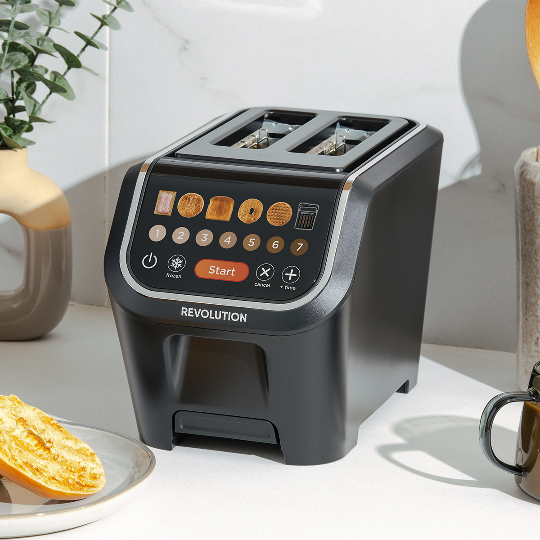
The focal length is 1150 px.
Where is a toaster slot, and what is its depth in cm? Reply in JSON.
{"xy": [265, 130], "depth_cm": 97.6}
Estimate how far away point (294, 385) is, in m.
0.831
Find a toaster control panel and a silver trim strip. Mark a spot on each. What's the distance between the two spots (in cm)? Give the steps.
Toaster control panel: at (230, 236), depth: about 84.4 cm
Silver trim strip: at (230, 301), depth: about 82.4 cm
Difference in the image plane: about 4.7 cm
Depth difference = 84.4 - 82.4 = 2.0 cm
Distance = sqrt(difference in the image plane^2 + depth difference^2) = sqrt(4.7^2 + 2.0^2) = 5.1 cm
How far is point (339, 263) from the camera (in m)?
0.817
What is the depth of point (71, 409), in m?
0.962
